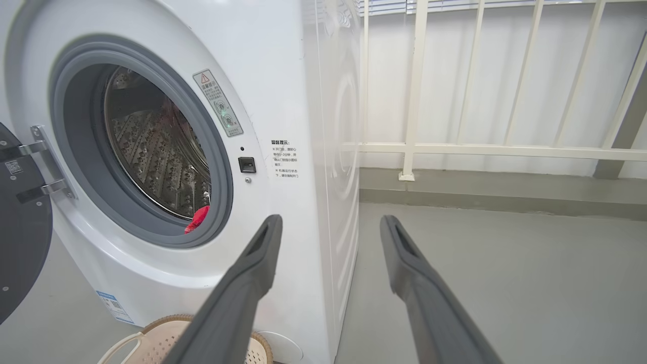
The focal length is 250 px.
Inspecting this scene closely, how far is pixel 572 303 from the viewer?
57.9 centimetres

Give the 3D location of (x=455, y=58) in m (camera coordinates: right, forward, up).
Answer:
(0.534, 0.949, 0.485)

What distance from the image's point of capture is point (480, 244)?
0.814 m

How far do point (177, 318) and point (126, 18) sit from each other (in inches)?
19.98

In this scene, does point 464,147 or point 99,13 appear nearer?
point 99,13

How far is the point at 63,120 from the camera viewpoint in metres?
0.375

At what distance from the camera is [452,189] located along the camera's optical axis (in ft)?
3.426

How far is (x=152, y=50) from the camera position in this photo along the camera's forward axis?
0.290m

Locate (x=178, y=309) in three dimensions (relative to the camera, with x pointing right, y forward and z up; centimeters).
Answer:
(-28.3, 48.8, -25.7)

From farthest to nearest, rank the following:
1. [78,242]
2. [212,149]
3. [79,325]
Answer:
[79,325]
[78,242]
[212,149]

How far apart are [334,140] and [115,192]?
433 mm

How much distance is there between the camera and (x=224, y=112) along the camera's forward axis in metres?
0.302

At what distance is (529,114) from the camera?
3.161 ft

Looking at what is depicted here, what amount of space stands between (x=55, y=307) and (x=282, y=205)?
904 millimetres

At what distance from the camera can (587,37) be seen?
2.651ft

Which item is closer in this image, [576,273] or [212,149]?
[212,149]

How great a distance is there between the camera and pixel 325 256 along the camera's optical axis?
1.183 ft

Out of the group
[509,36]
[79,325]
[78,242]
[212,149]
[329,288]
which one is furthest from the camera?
[509,36]

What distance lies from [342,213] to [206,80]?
0.310m

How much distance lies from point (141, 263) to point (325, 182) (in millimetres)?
419

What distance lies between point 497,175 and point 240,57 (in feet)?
4.126

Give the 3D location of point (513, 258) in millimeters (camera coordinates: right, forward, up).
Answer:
(598, 741, -238)

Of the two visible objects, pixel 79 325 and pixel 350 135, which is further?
pixel 79 325
